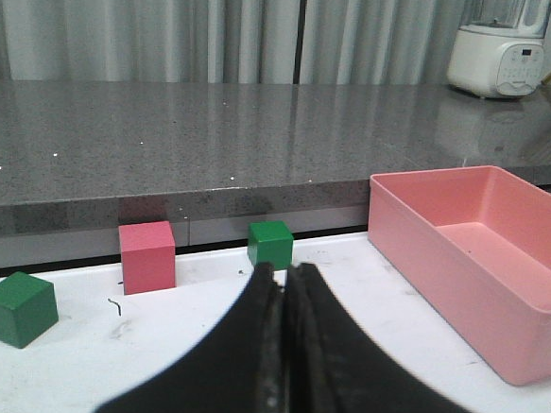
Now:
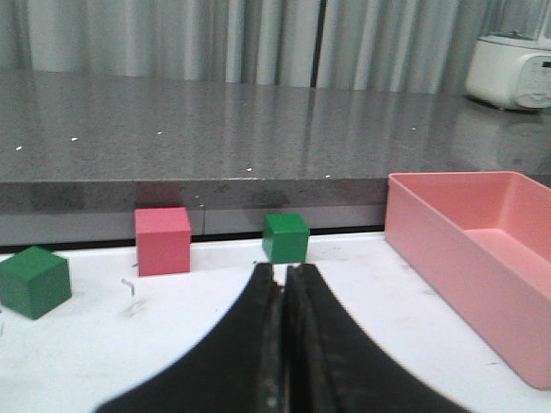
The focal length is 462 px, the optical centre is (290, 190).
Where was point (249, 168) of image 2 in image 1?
[232, 177]
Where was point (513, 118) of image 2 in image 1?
[494, 107]
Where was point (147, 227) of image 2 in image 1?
[132, 244]
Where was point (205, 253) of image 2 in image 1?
[190, 265]
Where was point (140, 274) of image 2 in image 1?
[126, 292]
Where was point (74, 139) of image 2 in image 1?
[55, 154]
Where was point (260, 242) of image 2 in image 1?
[245, 250]
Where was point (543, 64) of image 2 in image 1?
[523, 52]
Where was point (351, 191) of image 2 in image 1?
[333, 194]
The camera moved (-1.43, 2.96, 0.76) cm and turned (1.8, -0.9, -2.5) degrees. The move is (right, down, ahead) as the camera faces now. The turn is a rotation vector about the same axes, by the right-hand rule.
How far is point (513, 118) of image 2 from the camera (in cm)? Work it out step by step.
In image 1: (494, 107)
Lens distortion: small
Corrected for the turn = (494, 107) rotated by (-1.8, 0.9, 2.5) degrees = (505, 130)
Disparity in y = 130 − 118 = 12 px
Pixels from centre = 130 − 190 = -60 px
Depth = (focal length × move down − pixels from centre × move ahead) / disparity = (462 × 2.96 − (-60) × 0.76) / 12 = (1367.52 − (-45.6)) / 12 = 1413.12 / 12 = 117.8 cm
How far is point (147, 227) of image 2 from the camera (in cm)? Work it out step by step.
In image 1: (132, 244)
Lens distortion: small
Corrected for the turn = (132, 244) rotated by (-1.8, 0.9, 2.5) degrees = (137, 252)
Disparity in y = 252 − 227 = 25 px
Pixels from centre = 252 − 190 = 62 px
Depth = (focal length × move down − pixels from centre × move ahead) / disparity = (462 × 2.96 − 62 × 0.76) / 25 = (1367.52 − 47.12) / 25 = 1320.4 / 25 = 52.8 cm
